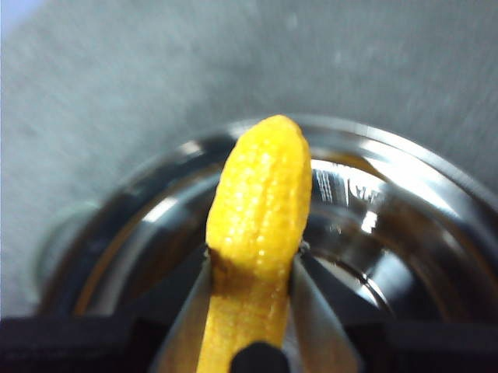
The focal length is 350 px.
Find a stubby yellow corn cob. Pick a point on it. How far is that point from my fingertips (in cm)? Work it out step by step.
Where the fingertips would meet: at (254, 253), depth ≈ 13.4 cm
Stubby yellow corn cob: at (257, 209), depth ≈ 11.3 cm
Ahead = object depth - fingertip depth = 11.3 - 13.4 = -2.1 cm
Right of the fingertips ≈ 0.1 cm
Down from the fingertips ≈ -1.8 cm
Total distance = √(ahead² + right² + down²) = √((-2.1)² + 0.1² + (-1.8)²) = 2.8 cm
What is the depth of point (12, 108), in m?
0.465
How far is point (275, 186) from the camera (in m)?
0.113
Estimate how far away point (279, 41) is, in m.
0.389
